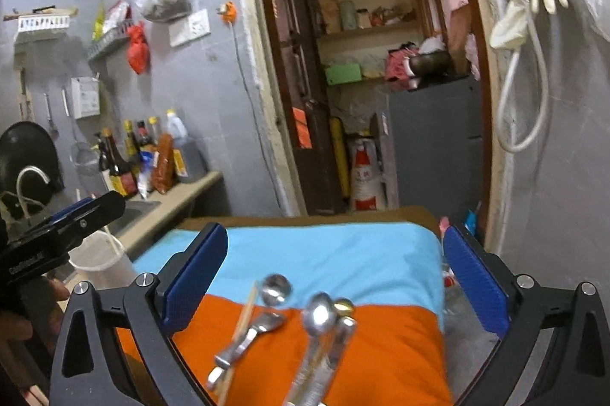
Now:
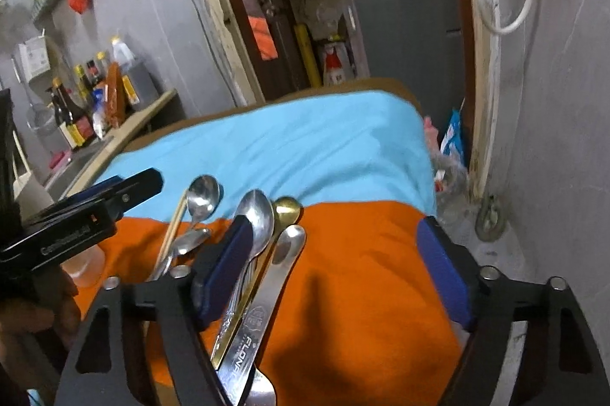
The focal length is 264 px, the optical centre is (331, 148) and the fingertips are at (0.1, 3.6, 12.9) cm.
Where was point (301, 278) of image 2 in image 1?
[354, 351]
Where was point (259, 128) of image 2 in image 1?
[318, 242]
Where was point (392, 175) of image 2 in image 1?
[416, 288]
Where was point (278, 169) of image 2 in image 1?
[335, 277]
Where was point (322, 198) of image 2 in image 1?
[368, 301]
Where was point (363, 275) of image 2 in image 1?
[394, 350]
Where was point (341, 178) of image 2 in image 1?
[382, 288]
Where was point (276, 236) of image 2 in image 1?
[337, 325]
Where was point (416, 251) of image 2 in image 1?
[429, 338]
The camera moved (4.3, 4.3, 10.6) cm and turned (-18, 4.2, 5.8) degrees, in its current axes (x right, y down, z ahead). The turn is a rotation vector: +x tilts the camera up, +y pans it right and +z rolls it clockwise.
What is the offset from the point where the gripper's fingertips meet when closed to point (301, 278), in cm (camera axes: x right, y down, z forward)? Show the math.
Match in image 1: (354, 351)
Lens distortion: too large to triangulate
Depth by eye ≈ 15.8 cm
Right of the camera ≈ -2.0 cm
Down from the camera ≈ 8.5 cm
From the fingertips = (right, down, depth) - fingertips = (-2.0, 8.5, 15.8) - (0.1, 3.6, 12.9) = (-2.1, 4.9, 2.9) cm
Between the fingers? no
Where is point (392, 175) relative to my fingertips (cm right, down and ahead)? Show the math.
Match in image 1: (416, 288)
Lens distortion: too large to triangulate
Depth by eye ≈ 21.4 cm
Right of the camera = (x - centre x) · depth / focal length = (392 - 331) · 21.4 / 264 = 4.9 cm
Down from the camera = (y - centre y) · depth / focal length = (175 - 148) · 21.4 / 264 = 2.2 cm
From the fingertips = (right, down, depth) - fingertips = (4.9, 2.2, 21.4) - (0.1, 3.6, 12.9) = (4.8, -1.4, 8.5) cm
Between the fingers? no
